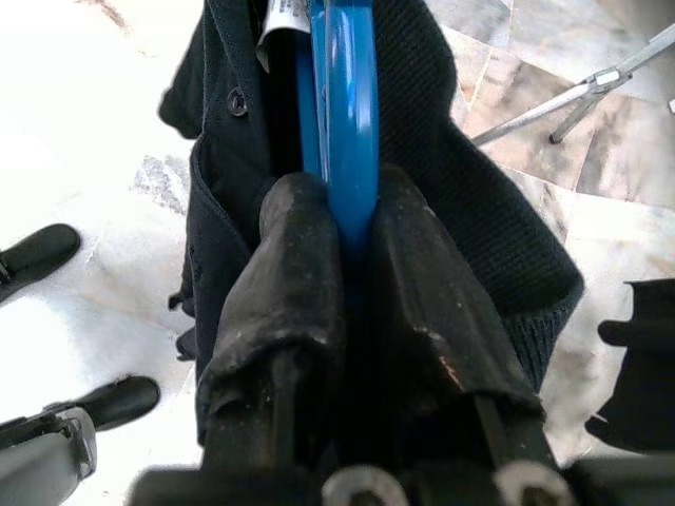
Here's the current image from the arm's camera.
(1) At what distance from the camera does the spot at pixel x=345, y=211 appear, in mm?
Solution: 74 mm
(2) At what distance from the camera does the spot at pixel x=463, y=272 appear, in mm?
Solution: 64 mm
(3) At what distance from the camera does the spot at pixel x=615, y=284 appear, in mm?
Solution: 1003 mm
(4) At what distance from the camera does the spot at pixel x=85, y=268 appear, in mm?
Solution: 721 mm
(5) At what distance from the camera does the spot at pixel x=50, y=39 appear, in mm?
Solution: 791 mm
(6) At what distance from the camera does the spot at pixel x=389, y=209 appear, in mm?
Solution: 73 mm
